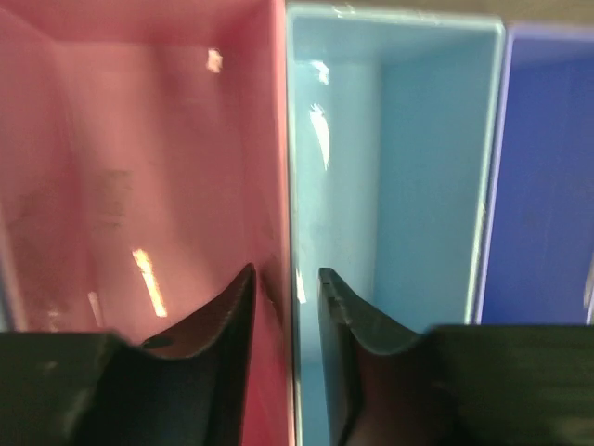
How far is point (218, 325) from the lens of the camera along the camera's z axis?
0.084 metres

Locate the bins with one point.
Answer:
[288, 139]

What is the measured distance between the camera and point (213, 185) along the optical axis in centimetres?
16.8

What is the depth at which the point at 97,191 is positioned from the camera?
0.516 ft

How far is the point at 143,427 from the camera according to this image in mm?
42

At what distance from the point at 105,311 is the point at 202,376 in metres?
0.138

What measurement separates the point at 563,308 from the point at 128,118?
236 millimetres

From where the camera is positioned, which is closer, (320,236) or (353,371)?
(353,371)

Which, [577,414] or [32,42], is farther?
[32,42]

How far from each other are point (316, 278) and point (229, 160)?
0.079m

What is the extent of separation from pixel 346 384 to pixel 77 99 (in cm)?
14.9

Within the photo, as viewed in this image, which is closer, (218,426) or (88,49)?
(218,426)

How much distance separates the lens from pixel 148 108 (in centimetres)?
15.4

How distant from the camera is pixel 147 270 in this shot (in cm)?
16.9

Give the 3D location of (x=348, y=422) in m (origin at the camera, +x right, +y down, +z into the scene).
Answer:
(0.010, 0.040, 0.074)

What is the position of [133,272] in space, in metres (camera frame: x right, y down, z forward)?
(-0.076, 0.022, 0.168)

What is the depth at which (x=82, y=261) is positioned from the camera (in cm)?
15.9

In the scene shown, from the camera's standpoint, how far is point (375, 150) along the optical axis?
0.627 ft
